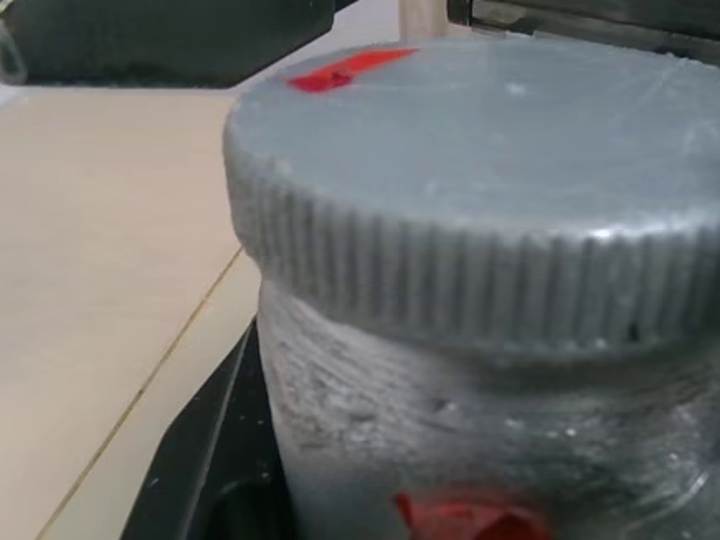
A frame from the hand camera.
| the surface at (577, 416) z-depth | 51 millimetres |
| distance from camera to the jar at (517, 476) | 53 millimetres |
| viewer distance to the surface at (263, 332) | 63 millimetres |
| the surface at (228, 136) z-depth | 58 millimetres |
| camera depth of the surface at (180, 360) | 322 millimetres |
